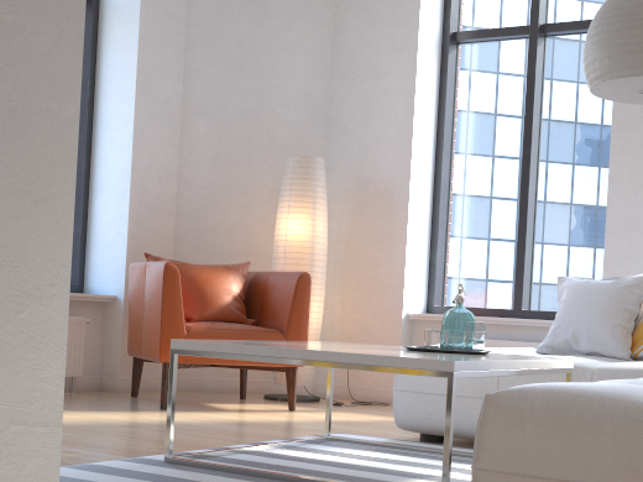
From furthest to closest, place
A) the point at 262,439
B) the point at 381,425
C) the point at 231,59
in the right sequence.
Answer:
the point at 231,59 > the point at 381,425 > the point at 262,439

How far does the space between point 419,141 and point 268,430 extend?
277cm

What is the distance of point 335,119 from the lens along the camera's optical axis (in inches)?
294

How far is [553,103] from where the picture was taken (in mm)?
7154

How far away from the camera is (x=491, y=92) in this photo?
7391 mm

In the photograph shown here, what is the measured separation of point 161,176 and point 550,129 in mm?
2531

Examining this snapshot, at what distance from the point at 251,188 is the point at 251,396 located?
4.53 ft

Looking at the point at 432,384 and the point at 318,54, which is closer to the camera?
the point at 432,384

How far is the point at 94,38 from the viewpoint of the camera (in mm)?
7068

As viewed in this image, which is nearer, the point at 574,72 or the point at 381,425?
the point at 381,425

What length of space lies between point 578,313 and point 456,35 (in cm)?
286

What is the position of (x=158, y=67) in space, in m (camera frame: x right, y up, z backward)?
(-1.03, 1.10, -7.08)

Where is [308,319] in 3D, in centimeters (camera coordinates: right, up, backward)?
(-7, -44, -618)

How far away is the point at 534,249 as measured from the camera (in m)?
7.13

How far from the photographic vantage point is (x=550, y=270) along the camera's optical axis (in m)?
7.06

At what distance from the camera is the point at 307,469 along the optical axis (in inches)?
151

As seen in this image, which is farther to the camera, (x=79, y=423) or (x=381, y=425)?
(x=381, y=425)

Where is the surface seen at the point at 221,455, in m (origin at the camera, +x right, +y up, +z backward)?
(-0.37, -0.80, -4.06)

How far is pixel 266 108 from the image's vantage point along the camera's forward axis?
740 cm

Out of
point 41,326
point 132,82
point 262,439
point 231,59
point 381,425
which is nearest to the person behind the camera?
point 41,326

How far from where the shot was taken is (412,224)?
23.5 feet

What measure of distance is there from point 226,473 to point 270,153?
4.02 meters

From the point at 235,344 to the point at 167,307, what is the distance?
7.21 ft
